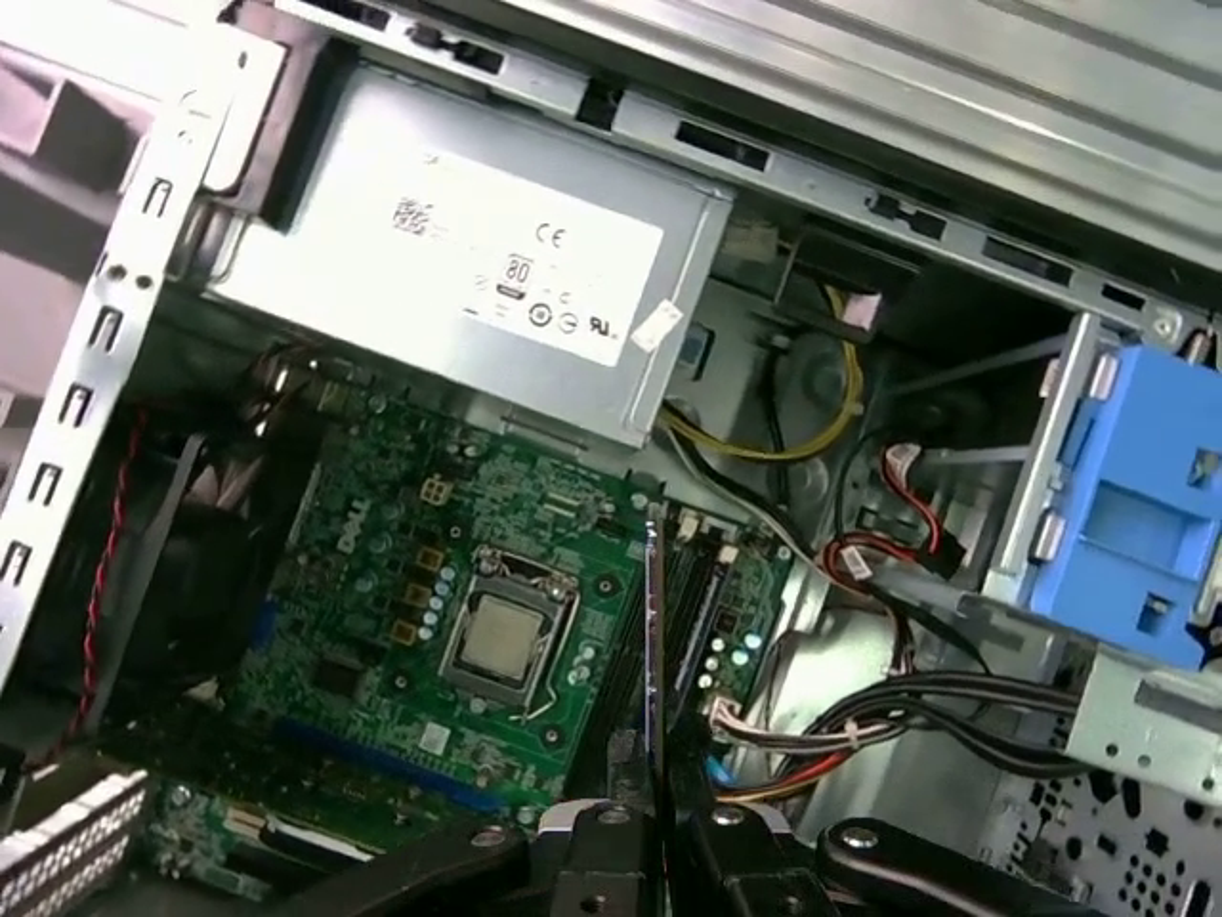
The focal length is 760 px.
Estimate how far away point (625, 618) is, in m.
0.354
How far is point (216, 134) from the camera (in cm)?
20.2
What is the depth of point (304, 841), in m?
0.283
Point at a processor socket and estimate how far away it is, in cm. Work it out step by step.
Position in the image: (516, 616)
Edges: (487, 697), (532, 563)
Apparent size = √((532 - 487)² + (697 - 563)²) = 141 px
Actual size ≈ 6.5 cm
Depth = focal length · actual size / apparent size = 760 · 6.5 / 141 = 35.0 cm
